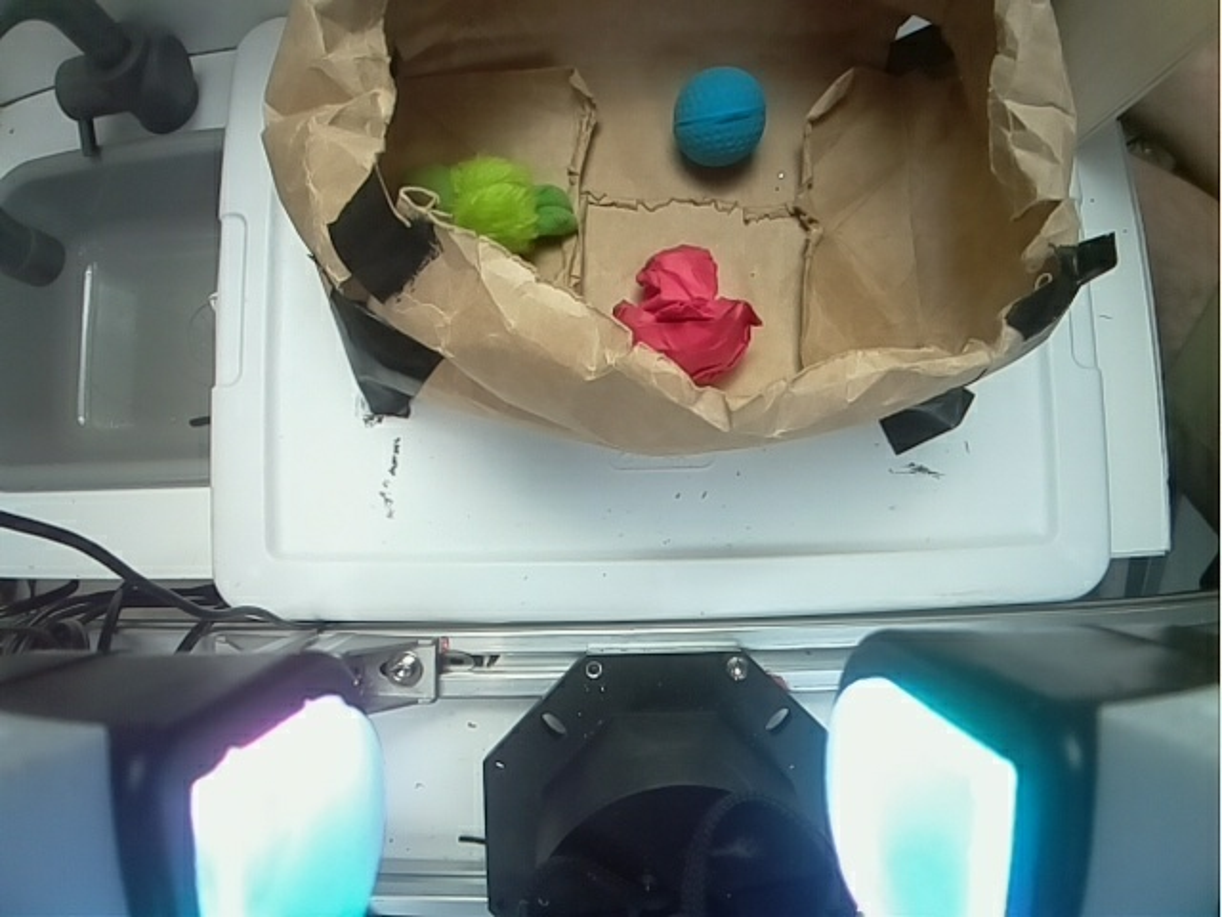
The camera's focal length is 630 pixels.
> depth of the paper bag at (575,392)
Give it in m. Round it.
approximately 0.18 m
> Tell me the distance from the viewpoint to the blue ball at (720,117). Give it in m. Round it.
approximately 0.26 m
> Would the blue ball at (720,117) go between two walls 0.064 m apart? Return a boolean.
true
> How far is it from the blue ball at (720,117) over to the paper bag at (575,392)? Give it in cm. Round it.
approximately 17 cm
